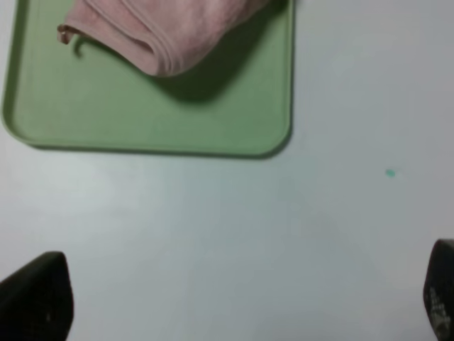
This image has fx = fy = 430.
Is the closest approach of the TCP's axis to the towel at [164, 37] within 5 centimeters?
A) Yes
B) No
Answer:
B
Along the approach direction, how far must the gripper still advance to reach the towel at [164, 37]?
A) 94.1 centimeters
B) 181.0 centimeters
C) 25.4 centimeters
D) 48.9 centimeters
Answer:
C
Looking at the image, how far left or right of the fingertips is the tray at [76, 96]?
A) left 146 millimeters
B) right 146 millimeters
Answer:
A
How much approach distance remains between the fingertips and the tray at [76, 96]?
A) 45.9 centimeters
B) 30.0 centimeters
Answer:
B
